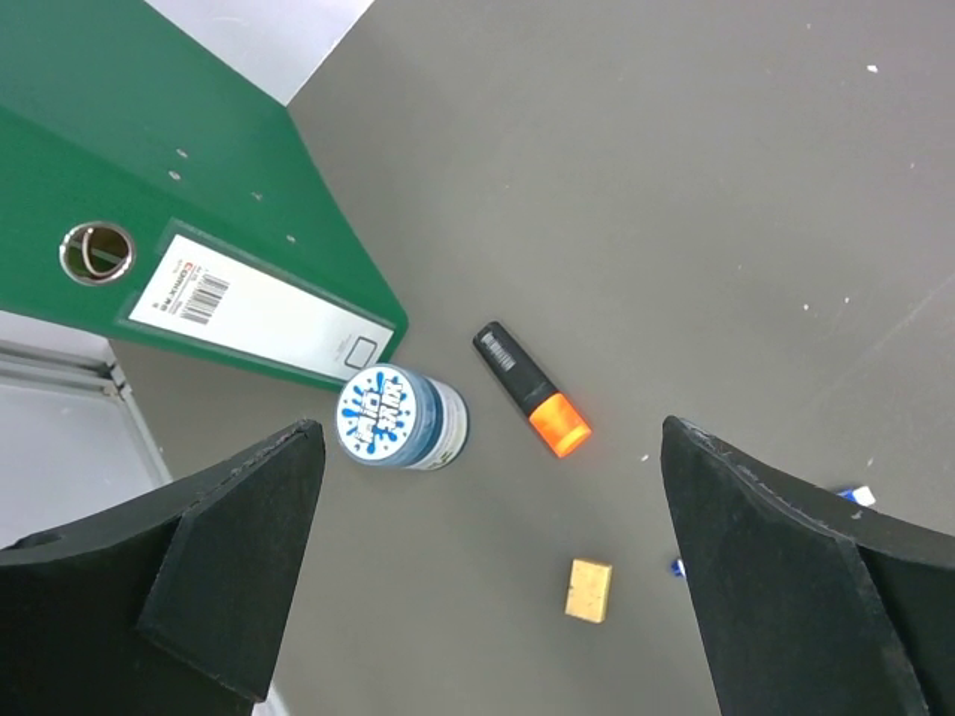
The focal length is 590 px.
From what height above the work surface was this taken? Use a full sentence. The camera is 14.7 inches above the work surface.
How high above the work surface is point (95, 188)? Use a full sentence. Point (95, 188) is 9.5 inches above the work surface.
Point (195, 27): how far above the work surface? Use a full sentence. Measured up from the work surface, point (195, 27) is at 4.1 inches.
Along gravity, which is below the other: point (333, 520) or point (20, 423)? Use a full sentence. Of point (333, 520) and point (20, 423), point (333, 520) is lower.
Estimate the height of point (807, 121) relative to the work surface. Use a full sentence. Point (807, 121) is 0.0 inches above the work surface.
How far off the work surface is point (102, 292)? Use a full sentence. Measured up from the work surface, point (102, 292) is at 8.6 inches.
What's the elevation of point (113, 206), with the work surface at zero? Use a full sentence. Measured up from the work surface, point (113, 206) is at 9.1 inches.
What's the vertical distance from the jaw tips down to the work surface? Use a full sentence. To bring its tips level with the work surface, the hand must descend 9.3 inches.
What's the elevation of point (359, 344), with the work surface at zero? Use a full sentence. Point (359, 344) is 1.7 inches above the work surface.
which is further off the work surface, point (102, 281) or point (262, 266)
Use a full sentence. The one that's higher is point (102, 281).
